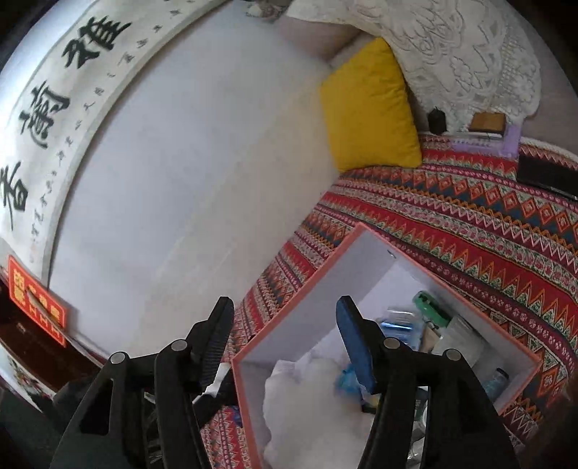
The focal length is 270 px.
Range to point x=436, y=224 in inches?
=> 16.5 in
what depth is point x=97, y=99 at
Measure in inches.
=> 21.1 in
Looking at this photo, would you say point x=279, y=150 is nearer to the camera than point x=402, y=401? Answer yes or no.
=> No
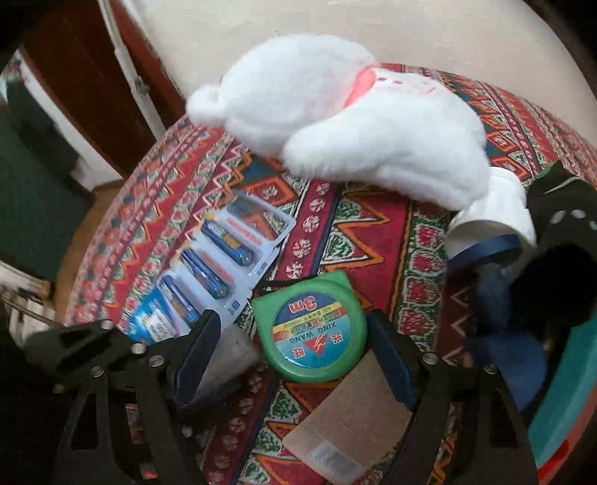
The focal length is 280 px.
Range to point x=324, y=427 in inches?
=> 4.9 in
what depth is point x=409, y=347 at
Measure in inches.
=> 3.1 in
Looking at this photo, would you say point x=109, y=304 is nearer to the camera than point x=342, y=325? Answer yes or no.
=> No
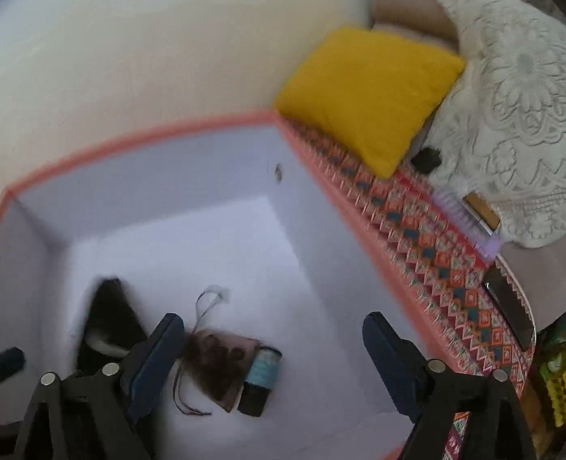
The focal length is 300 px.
Range to point x=530, y=247 in inches?
=> 13.2 in
what depth is point x=89, y=91 at
Measure in inches.
=> 19.1 in
Looking at this photo, would you say point x=480, y=127 is nearer to the camera than point x=419, y=235? Answer yes or no.
=> No
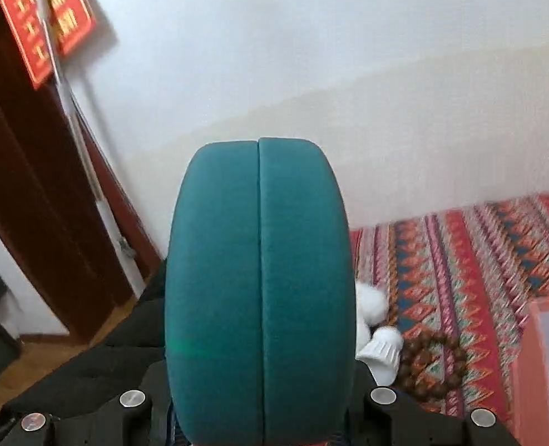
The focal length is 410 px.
Range to point x=475, y=244 in inches?
=> 24.8 in
what depth is point x=508, y=272 at
Measure in inches.
=> 21.1 in
